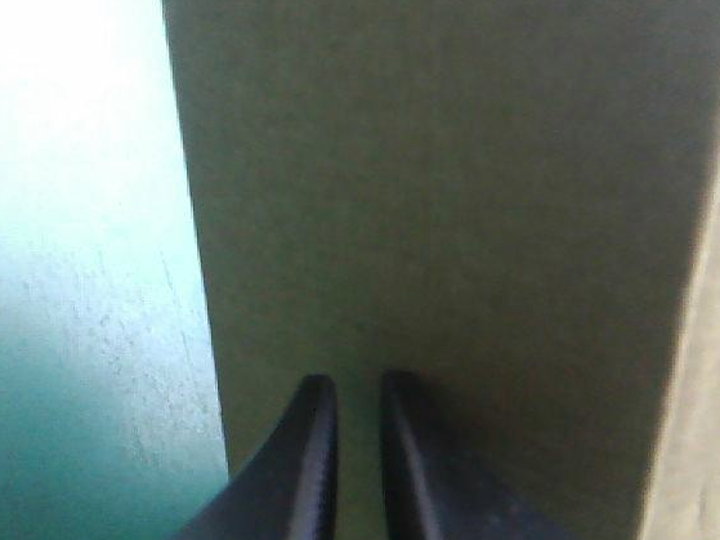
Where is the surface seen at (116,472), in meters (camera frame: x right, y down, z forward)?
(-0.127, 0.106, 0.337)

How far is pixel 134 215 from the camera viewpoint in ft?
1.323

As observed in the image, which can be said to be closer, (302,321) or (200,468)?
(302,321)

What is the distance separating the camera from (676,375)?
0.274ft

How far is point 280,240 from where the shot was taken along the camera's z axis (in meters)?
0.135

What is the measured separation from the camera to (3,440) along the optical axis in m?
0.294

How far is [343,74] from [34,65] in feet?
1.118

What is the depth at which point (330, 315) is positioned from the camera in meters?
0.129

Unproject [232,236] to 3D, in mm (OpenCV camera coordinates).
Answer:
(-29, -8, 147)

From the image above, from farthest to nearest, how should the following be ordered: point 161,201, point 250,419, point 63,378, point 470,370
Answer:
point 161,201, point 63,378, point 250,419, point 470,370

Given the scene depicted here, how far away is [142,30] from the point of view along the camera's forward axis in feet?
1.537

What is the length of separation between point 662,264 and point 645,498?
0.035 m

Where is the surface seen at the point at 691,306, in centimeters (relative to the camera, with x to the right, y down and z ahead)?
(4.1, 0.4, 8.0)

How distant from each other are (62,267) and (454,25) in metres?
0.314

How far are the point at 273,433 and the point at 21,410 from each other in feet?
0.860

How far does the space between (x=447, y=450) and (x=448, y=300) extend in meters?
0.027

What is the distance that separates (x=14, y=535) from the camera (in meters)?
0.285

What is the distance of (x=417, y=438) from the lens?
91 millimetres

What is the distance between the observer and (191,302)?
0.421m

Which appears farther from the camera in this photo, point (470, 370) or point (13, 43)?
point (13, 43)

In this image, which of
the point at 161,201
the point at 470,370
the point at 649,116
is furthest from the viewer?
the point at 161,201

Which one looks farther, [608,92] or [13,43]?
[13,43]
